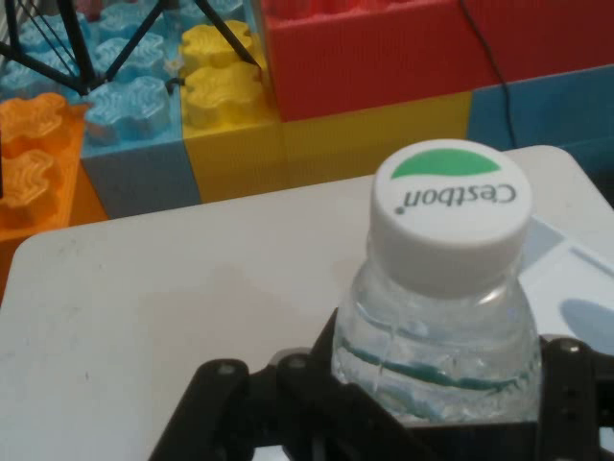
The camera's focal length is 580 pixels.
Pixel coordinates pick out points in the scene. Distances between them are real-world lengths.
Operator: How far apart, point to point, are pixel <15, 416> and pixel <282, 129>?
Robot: 55.3 cm
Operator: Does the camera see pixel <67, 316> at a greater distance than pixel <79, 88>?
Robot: No
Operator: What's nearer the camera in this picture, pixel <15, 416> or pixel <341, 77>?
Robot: Pixel <15, 416>
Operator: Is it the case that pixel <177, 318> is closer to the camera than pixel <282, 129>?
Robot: Yes
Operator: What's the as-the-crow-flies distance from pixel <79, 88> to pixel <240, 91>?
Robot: 26.0 cm
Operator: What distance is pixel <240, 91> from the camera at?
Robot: 88.9 cm
